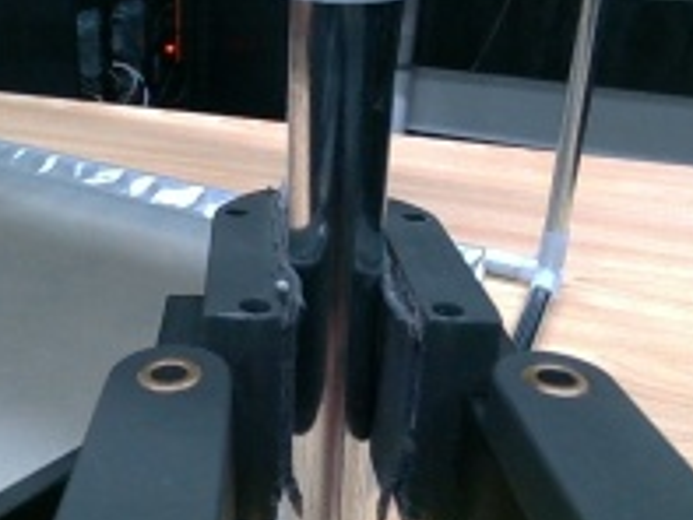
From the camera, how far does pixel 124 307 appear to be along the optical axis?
1.053 ft

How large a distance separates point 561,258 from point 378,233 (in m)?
0.299

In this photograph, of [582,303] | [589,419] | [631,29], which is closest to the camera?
[589,419]

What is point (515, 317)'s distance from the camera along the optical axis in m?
0.335

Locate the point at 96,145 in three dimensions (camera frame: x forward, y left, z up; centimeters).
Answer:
(48.3, 16.4, 7.5)

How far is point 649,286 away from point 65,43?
143.6cm

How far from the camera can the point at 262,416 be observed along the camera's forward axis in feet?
0.258

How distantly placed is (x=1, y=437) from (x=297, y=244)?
0.203 meters

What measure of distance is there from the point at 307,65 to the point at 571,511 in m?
0.048

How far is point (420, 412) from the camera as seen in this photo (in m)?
0.079

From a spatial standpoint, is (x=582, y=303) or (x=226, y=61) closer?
(x=582, y=303)

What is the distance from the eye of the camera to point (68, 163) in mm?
450

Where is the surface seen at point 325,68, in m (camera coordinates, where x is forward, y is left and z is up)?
(0.078, 0.002, 0.020)

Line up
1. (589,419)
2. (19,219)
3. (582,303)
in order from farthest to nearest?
(19,219), (582,303), (589,419)

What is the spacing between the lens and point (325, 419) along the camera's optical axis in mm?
90

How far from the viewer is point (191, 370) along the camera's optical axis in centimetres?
7.1

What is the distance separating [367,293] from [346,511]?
0.091ft

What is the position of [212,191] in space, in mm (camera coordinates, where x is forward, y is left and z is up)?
(431, 77, 39)

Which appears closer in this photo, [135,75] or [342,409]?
[342,409]

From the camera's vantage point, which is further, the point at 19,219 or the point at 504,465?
the point at 19,219

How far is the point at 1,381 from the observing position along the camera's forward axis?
0.271m

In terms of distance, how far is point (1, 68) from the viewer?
142.6cm

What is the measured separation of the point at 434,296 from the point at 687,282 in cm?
32.8
